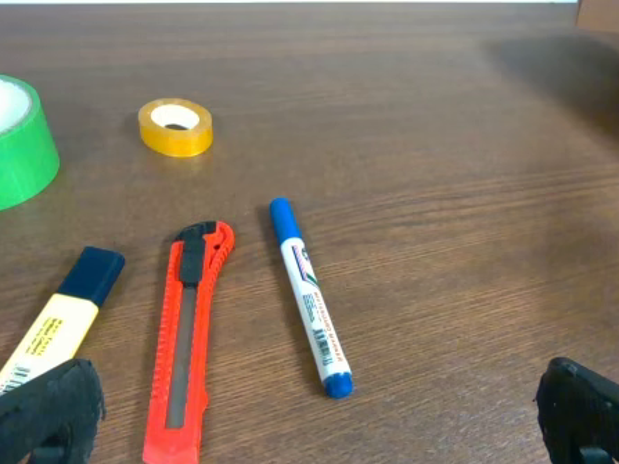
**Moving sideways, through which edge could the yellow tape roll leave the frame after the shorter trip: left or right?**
left

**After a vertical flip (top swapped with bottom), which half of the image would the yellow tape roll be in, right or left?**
left

